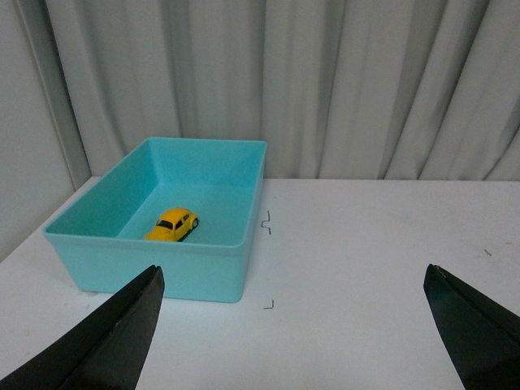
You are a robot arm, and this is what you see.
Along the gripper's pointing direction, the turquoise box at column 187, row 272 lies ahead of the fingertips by 8.0 in.
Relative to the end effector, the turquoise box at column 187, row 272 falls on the left.
